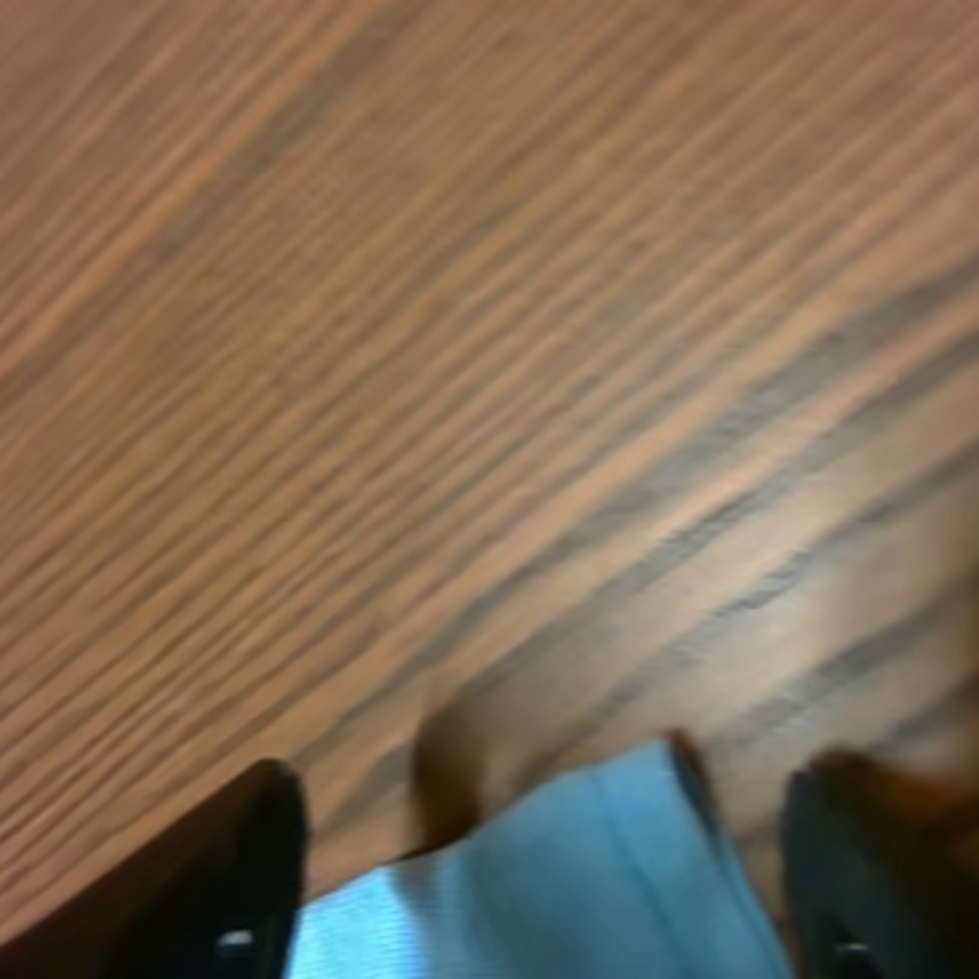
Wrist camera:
Aligning with the fabric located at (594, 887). Lateral correction? Vertical correction in mm?
right by 7 and down by 18

How far does the fabric lie from the point of view of this shot in mm?
107

